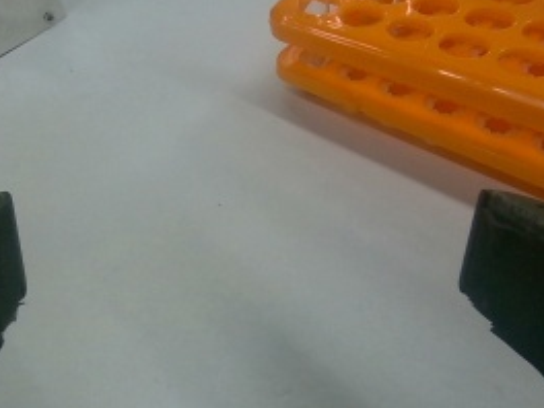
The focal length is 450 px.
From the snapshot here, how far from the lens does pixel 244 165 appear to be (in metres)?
0.218

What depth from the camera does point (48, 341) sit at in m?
0.163

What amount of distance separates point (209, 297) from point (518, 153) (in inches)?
5.13

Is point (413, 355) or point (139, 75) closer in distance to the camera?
point (413, 355)

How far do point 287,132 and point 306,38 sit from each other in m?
0.046

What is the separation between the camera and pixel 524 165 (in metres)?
0.185

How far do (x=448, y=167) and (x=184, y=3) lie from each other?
22.5cm

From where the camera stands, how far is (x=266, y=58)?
0.898ft

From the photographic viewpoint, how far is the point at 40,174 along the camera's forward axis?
0.220 metres

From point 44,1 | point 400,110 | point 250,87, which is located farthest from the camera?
point 44,1

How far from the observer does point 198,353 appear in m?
0.159

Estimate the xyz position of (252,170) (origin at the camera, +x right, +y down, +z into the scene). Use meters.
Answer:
(-0.010, -0.016, 0.216)

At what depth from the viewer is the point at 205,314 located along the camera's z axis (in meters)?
0.169

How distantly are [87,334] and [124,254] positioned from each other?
1.48 inches

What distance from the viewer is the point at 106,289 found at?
0.579 ft

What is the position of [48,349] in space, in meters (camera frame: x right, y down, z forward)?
(-0.085, 0.056, 0.160)

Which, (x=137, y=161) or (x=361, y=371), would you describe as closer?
(x=361, y=371)

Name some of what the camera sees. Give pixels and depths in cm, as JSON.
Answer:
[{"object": "orange rack", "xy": [497, 56], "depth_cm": 18.1}]
